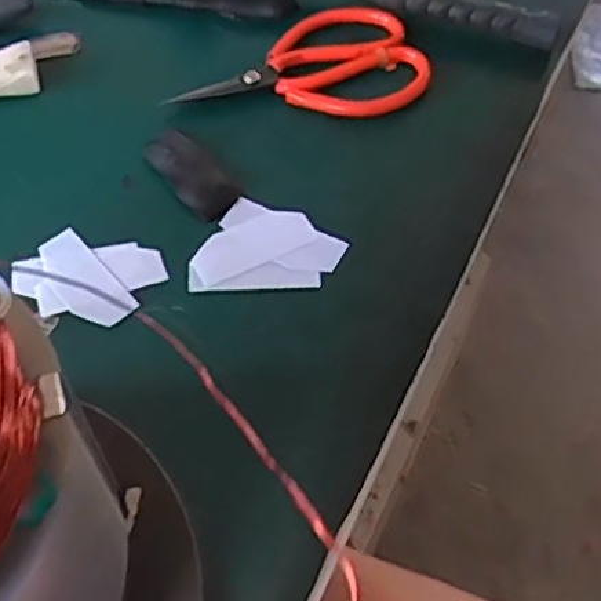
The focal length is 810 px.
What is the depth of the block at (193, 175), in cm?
48.4
